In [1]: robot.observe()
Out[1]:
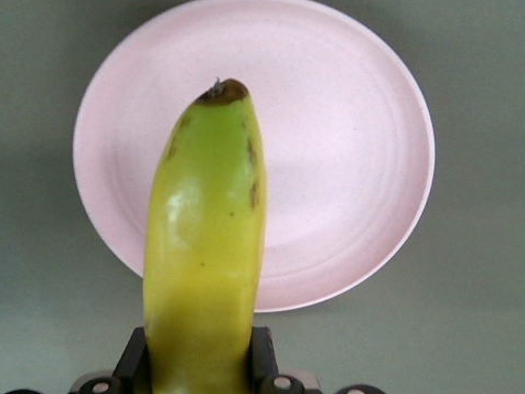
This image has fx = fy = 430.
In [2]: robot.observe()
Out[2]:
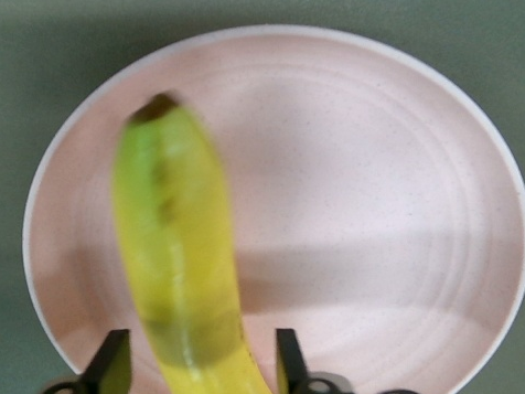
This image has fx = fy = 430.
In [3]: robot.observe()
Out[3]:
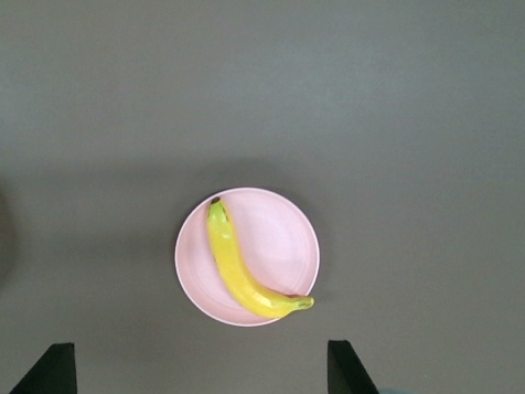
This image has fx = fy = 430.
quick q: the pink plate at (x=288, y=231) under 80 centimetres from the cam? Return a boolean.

true

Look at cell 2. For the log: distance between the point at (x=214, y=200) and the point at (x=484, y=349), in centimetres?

around 12.9 centimetres

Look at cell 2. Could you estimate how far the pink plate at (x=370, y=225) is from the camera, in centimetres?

around 18.2 centimetres

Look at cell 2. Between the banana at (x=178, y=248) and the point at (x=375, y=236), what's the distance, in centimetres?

around 9.4 centimetres

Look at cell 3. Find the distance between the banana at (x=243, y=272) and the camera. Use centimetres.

around 57.5 centimetres

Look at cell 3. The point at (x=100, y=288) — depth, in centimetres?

around 60.9 centimetres

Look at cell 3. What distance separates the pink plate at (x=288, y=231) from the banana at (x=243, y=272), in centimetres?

around 8.4 centimetres

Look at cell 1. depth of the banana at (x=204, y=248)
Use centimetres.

around 12.3 centimetres

